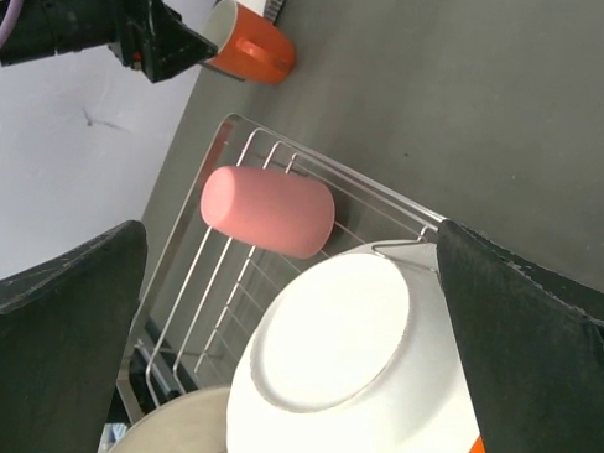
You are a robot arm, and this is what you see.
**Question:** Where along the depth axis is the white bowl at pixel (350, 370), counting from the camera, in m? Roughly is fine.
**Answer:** 0.27 metres

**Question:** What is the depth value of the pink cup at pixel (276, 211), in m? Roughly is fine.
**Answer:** 0.42 metres

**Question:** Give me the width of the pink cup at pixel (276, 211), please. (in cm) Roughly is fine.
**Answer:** 7 centimetres

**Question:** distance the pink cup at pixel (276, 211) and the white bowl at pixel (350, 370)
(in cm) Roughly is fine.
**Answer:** 17 centimetres

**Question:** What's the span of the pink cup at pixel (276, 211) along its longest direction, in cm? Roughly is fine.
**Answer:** 12 centimetres

